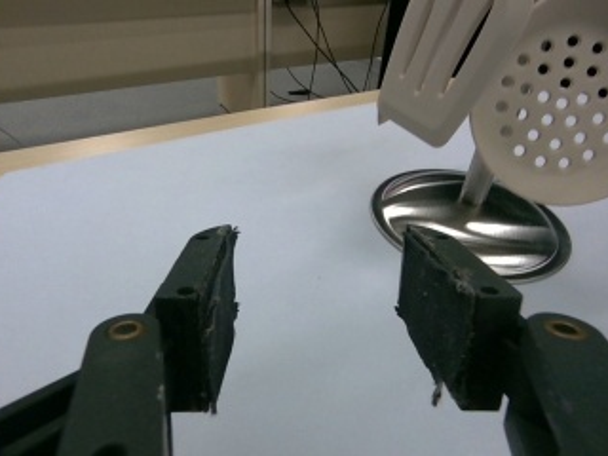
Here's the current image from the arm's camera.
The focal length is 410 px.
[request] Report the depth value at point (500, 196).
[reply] around 34.6 cm
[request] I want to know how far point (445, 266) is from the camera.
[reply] around 8.3 cm
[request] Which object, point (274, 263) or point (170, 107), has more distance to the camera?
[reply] point (170, 107)
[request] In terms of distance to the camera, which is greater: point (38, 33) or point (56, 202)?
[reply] point (38, 33)
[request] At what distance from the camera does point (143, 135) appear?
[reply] around 46.9 cm
